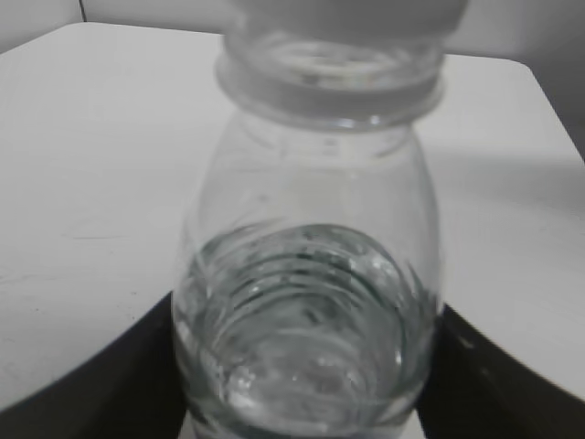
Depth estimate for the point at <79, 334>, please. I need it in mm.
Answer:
195 mm
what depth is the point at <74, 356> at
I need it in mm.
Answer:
187 mm
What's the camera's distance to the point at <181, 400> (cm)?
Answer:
10.6 cm
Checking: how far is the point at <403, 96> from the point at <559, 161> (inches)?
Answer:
5.2 in
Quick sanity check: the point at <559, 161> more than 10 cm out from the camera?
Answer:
yes
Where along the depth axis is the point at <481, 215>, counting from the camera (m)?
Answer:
0.265 m
